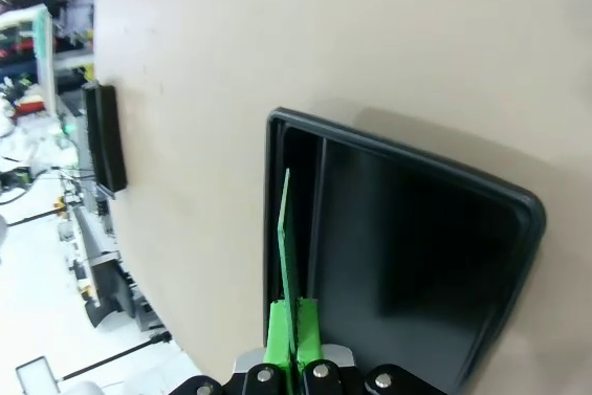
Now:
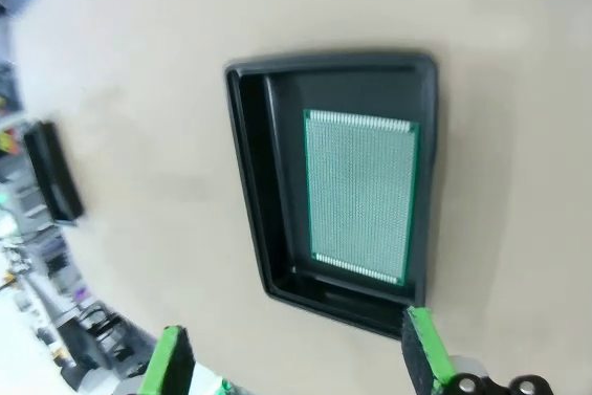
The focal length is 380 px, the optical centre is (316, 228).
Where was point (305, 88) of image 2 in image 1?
[366, 162]
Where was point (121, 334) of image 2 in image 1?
hidden
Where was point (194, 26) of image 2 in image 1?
[257, 37]
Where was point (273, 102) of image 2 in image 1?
[324, 164]
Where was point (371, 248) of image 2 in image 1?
hidden
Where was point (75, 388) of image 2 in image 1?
[95, 324]
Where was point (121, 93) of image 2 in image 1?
[175, 85]
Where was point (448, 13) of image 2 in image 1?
[583, 130]
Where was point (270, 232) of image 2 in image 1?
hidden
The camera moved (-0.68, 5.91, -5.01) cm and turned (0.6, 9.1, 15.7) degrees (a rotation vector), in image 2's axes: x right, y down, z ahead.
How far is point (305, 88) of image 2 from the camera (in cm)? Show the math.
In image 1: (366, 162)
Lens distortion: too large to triangulate
Depth by eye ≈ 23.8 cm
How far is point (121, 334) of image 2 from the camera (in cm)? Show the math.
In image 1: hidden, so can't triangulate
Depth by eye ≈ 321.6 cm
